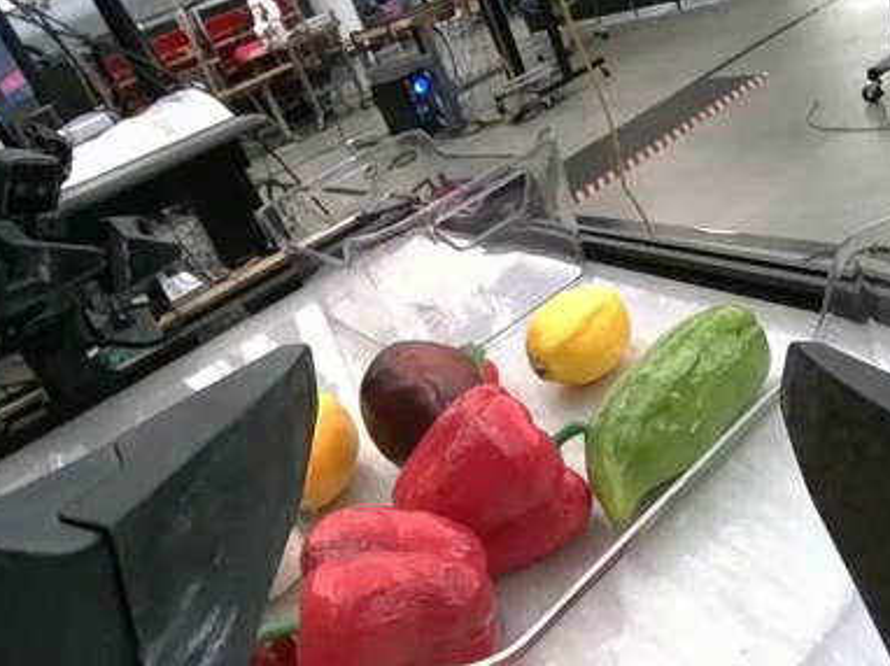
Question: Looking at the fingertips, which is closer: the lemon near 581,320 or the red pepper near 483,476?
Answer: The red pepper.

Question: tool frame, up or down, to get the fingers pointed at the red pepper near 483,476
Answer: Down.

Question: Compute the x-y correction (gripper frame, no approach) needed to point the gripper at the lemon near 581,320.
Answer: 4.3 cm to the right; 12.4 cm down.

